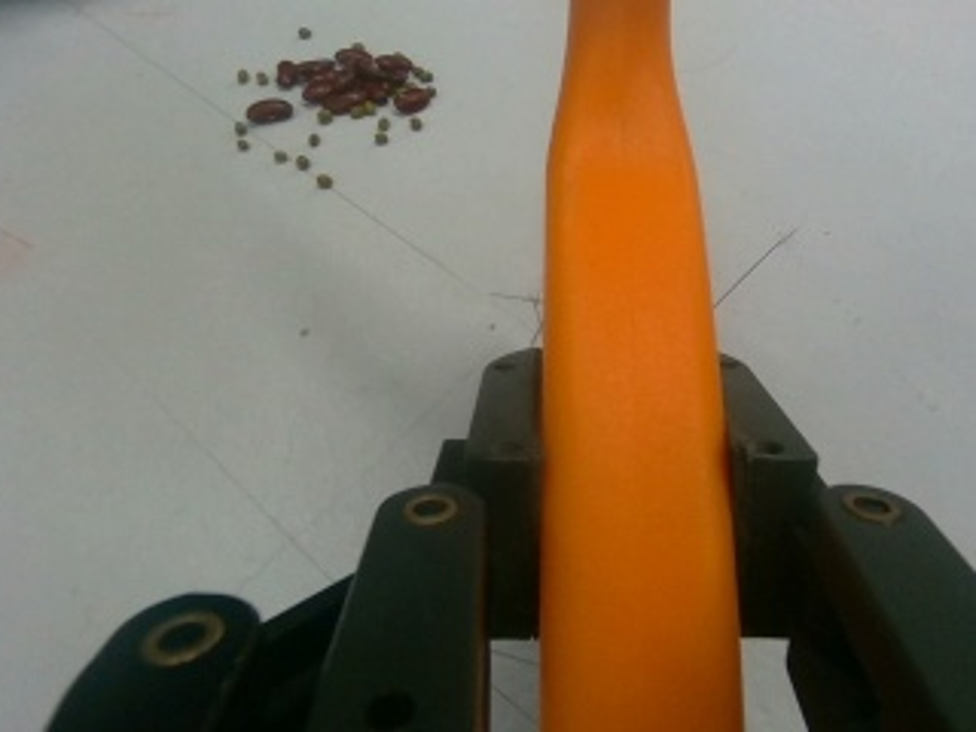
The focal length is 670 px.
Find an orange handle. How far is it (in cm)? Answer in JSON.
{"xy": [638, 632], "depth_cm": 7.1}
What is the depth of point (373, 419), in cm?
19.5
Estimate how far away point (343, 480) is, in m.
0.186
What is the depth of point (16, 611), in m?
0.167
